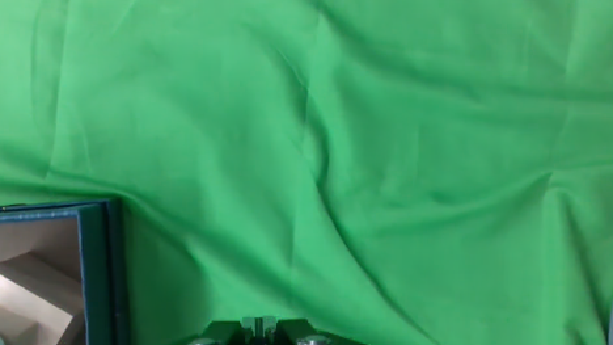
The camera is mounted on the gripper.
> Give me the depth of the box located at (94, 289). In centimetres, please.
35.5
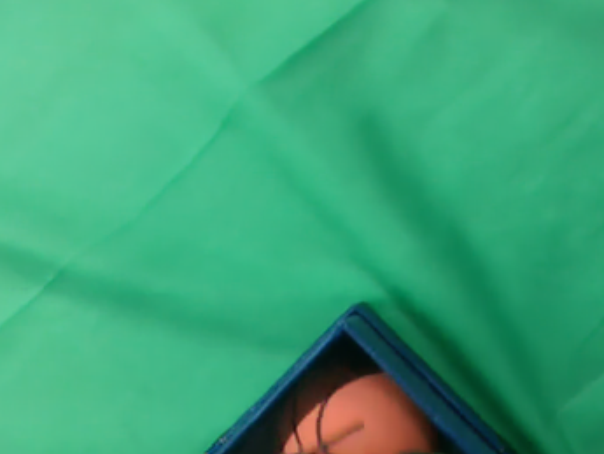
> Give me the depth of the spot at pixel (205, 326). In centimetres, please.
33.8
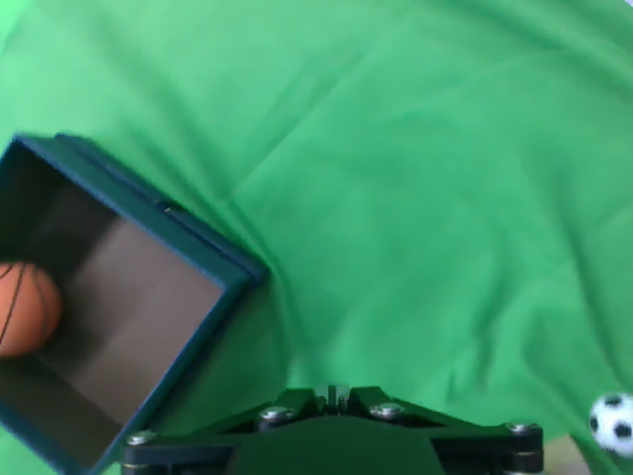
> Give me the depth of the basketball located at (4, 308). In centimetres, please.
37.9
